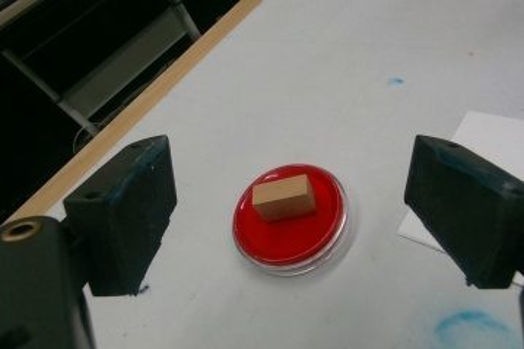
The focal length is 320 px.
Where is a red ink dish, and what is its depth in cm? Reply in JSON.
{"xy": [286, 246], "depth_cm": 19.6}
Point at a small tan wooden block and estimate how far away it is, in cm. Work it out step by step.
Location: (283, 199)
Opposite edges: (253, 206), (312, 192)
Size in the image = √((312 - 253)² + (206 - 192)²) = 61 px
Real size ≈ 3.7 cm
Distance = focal length × real size / size in the image = 320 × 3.7 / 61 = 19.4 cm
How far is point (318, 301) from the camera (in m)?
0.183
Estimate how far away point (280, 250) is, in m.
0.195
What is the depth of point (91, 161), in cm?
40.4
